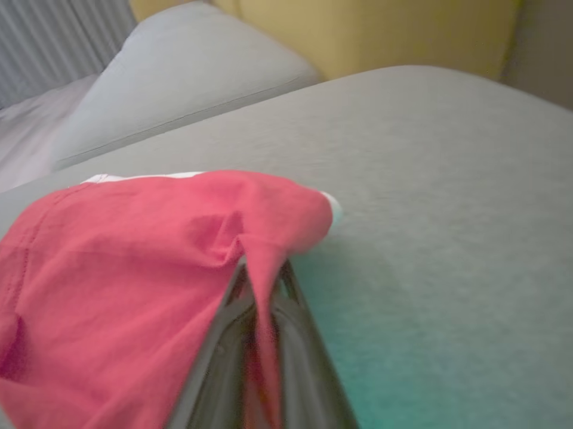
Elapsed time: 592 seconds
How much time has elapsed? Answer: 592 seconds
Determine whether point column 219, row 201 is located at a distance greater than 9 inches from the camera. Answer: No.
Distance of point column 413, row 171 from the lens? (Unit: inches) Answer: 8.4
Please tell me the depth of the garment @ column 129, row 269 as seen from the camera. (Unit: inches) Answer: 4.3
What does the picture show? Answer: A gripper is holding a fold of red fabric over a grey surface, with a pale cushion and something yellow behind.
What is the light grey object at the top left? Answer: It looks like a cushion.
